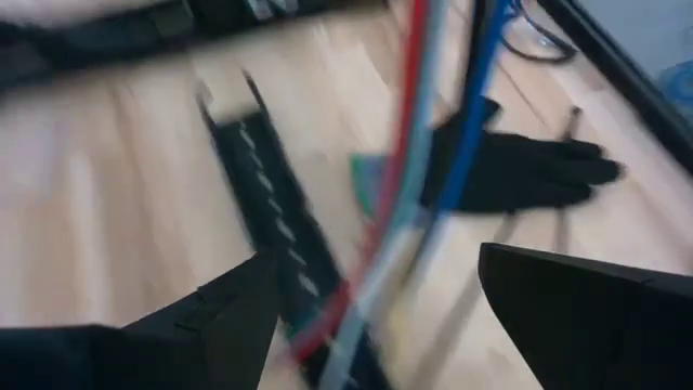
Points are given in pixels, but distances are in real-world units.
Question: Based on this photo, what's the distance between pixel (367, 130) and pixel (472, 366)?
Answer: 221 mm

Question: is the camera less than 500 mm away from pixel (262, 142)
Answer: yes

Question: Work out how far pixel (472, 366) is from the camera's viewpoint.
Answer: 261 mm

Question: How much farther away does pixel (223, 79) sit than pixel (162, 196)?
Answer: 52 mm

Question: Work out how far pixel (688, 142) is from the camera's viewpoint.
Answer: 328 mm

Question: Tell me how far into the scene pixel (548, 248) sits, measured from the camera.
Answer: 299 mm

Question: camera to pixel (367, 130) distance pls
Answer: 342 mm

